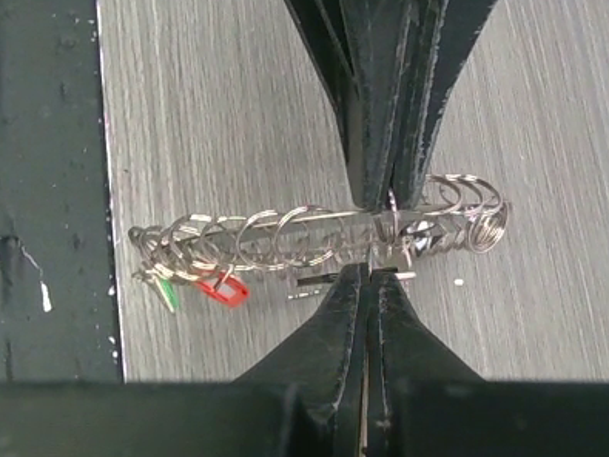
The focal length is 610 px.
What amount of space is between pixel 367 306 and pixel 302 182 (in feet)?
0.76

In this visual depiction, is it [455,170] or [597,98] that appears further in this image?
[597,98]

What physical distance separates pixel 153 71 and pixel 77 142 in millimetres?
55

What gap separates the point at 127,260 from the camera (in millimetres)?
317

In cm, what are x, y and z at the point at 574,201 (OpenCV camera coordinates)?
(18.0, -1.8, 38.4)

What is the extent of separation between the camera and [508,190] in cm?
37.4

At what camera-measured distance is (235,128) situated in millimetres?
340

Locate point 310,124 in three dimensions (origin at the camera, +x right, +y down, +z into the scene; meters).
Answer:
(0.004, -0.060, 0.351)

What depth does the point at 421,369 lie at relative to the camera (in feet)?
0.27

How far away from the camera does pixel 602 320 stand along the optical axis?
0.38 meters

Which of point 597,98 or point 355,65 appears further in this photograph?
point 597,98

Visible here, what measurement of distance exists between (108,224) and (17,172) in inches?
1.94

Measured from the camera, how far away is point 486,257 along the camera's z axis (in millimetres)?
361

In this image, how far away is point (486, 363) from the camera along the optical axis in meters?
0.35

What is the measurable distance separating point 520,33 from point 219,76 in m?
0.21

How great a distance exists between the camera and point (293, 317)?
0.33 meters

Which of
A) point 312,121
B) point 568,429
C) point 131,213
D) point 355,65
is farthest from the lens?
point 312,121

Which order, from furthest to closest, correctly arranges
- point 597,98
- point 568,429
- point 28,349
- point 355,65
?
point 597,98, point 28,349, point 355,65, point 568,429

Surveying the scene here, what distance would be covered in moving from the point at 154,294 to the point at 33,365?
0.204 ft

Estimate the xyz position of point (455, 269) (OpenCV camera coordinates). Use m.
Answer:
(0.091, 0.025, 0.356)

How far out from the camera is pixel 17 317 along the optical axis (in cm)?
30.2

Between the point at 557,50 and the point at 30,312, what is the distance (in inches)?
14.19

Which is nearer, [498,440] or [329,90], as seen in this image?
[498,440]
